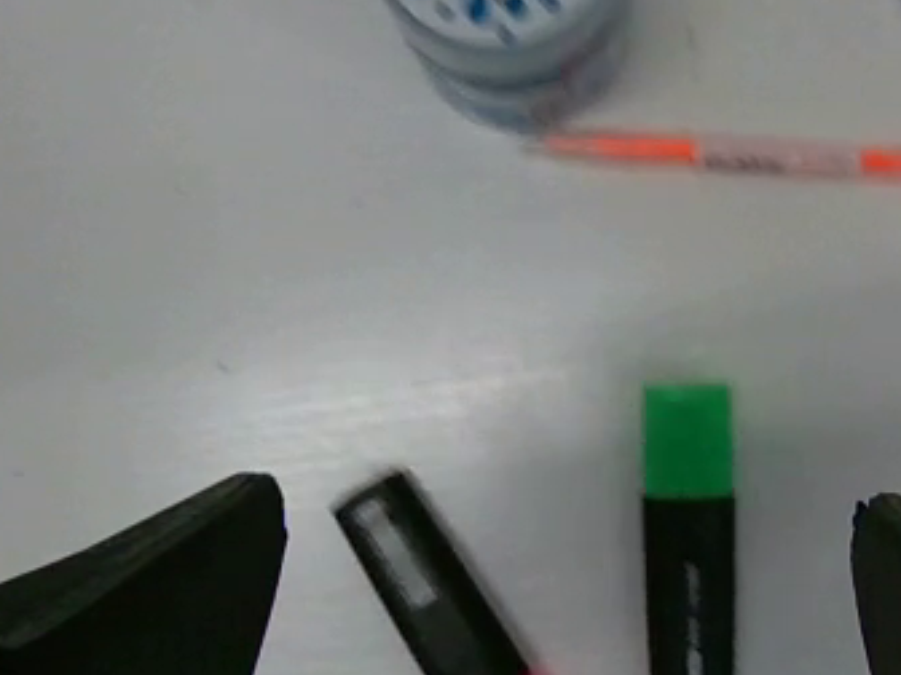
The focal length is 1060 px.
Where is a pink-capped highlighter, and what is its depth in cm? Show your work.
Pixel: (427, 587)
Edge pixels: (420, 663), (498, 616)
Size in pixels = √((498 − 420)² + (663 − 616)²) = 91 px
Actual size ≈ 2.6 cm
Distance from the camera = focal length × actual size ÷ size in pixels = 1060 × 2.6 ÷ 91 = 30.3 cm
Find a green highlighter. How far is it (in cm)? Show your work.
Pixel: (690, 419)
Edge pixels: (644, 562), (733, 562)
Size in pixels = 733 − 644 = 89 px
Actual size ≈ 2.5 cm
Distance from the camera = focal length × actual size ÷ size in pixels = 1060 × 2.5 ÷ 89 = 29.8 cm
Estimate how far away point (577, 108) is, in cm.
30.6
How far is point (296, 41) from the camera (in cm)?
31.7
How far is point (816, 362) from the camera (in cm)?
31.4
